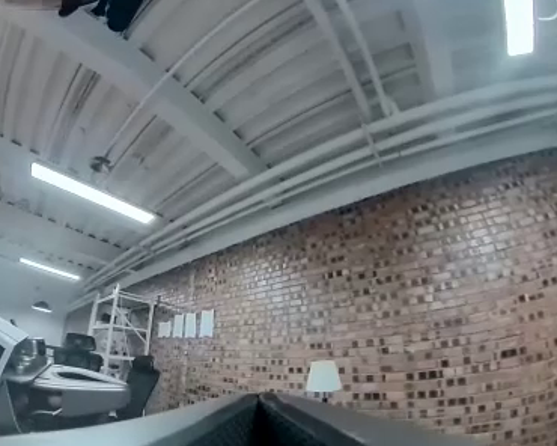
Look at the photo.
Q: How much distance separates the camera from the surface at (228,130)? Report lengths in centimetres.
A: 175.9 centimetres
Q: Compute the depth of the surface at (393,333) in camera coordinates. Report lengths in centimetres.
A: 121.9 centimetres
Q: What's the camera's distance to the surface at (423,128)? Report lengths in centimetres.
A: 137.2 centimetres
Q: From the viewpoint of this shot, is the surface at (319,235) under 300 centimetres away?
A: Yes
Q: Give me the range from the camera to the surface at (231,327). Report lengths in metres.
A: 1.874 metres
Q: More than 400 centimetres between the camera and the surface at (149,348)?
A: No
